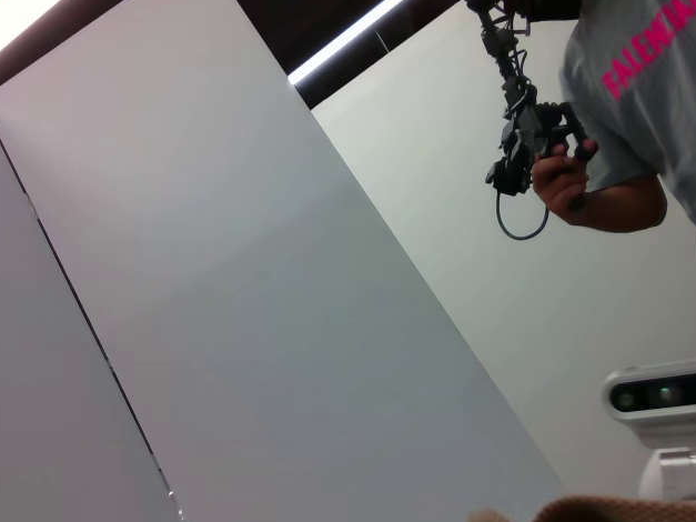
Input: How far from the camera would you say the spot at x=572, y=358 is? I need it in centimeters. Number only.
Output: 146.1
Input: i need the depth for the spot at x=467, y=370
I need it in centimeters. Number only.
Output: 79.1
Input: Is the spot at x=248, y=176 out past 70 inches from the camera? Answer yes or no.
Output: no
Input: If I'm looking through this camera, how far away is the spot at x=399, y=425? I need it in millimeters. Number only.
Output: 793
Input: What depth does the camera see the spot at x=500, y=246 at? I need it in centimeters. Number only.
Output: 154.9
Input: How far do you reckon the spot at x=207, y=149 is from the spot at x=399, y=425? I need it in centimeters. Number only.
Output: 43.9
